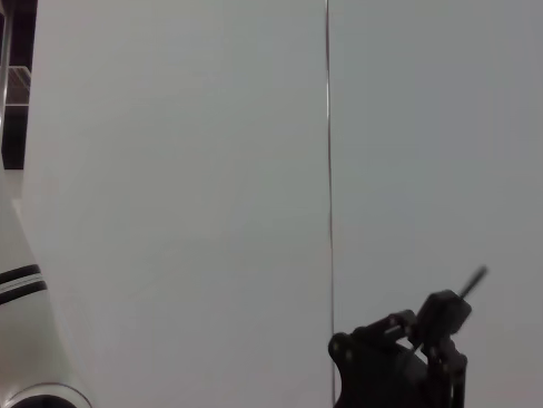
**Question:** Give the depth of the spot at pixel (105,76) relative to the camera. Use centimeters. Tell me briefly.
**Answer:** 88.6 cm from the camera.

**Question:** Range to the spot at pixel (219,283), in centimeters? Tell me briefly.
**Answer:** Roughly 83.6 cm from the viewpoint.

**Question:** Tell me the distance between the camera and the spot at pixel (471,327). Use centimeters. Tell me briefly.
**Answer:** Roughly 81.5 cm.

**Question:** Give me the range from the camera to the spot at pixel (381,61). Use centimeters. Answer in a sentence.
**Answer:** That's 87.9 cm.

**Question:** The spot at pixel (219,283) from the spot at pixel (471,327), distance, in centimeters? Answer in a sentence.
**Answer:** They're about 31.1 cm apart.

